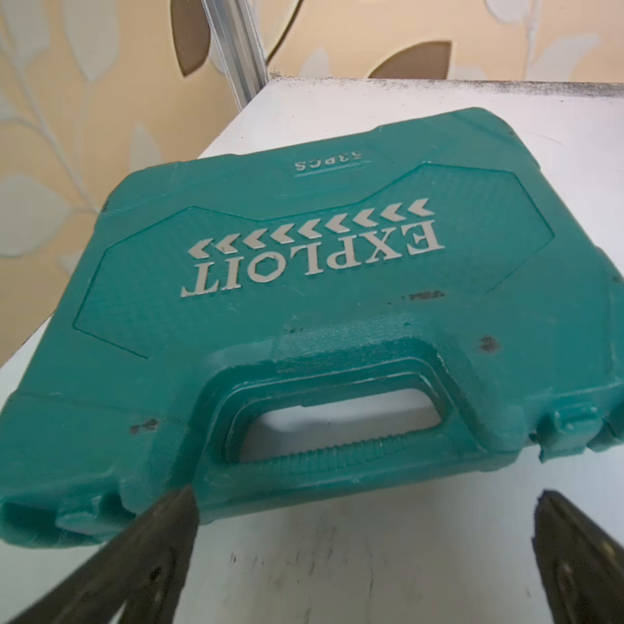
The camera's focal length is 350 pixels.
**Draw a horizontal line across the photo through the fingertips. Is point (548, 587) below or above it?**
Below.

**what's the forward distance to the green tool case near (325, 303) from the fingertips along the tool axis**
6.9 cm.

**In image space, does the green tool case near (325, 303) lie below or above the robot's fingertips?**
Above.

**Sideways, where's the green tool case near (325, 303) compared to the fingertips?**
1.6 cm to the left.

